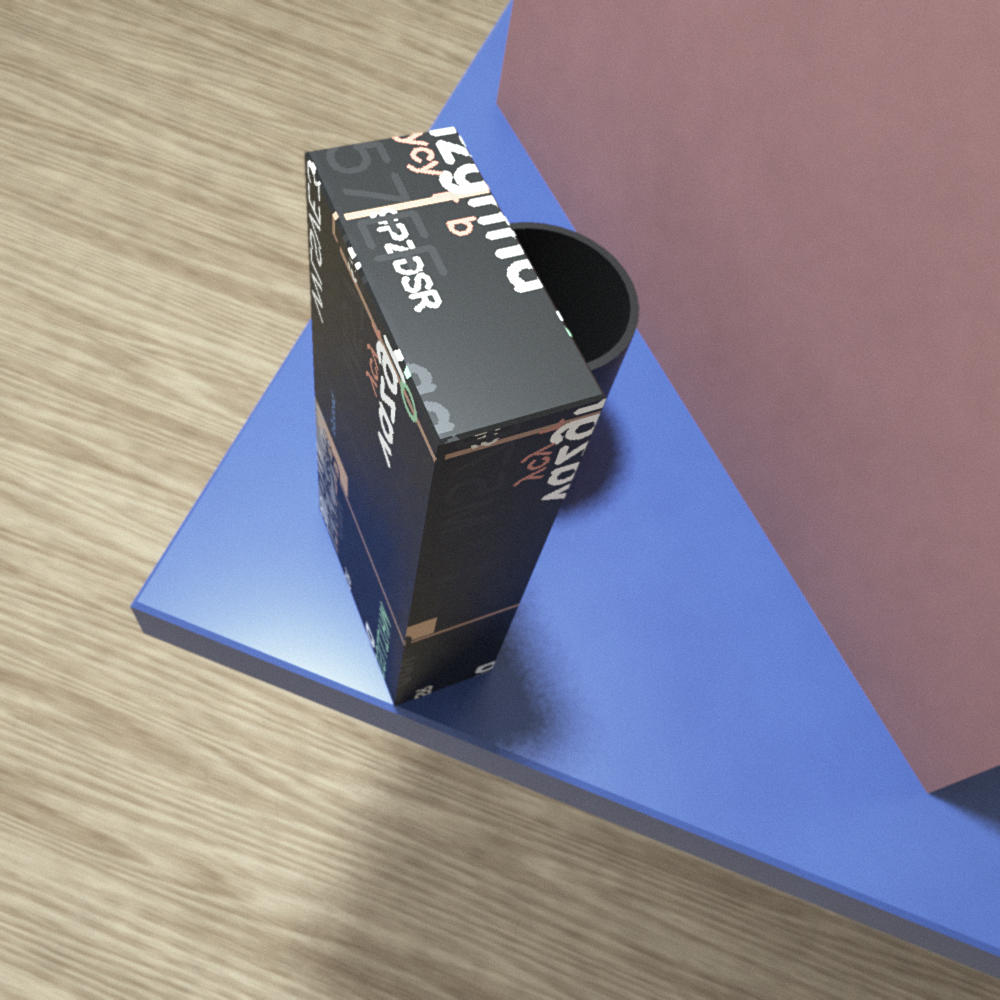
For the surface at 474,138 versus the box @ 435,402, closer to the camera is the box @ 435,402.
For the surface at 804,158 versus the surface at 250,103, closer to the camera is the surface at 804,158.
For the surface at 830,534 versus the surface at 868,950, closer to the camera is the surface at 830,534.
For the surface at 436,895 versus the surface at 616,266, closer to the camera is the surface at 616,266.
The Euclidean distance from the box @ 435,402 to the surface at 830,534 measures 21.1 cm.
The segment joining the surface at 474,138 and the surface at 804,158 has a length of 21.8 cm.
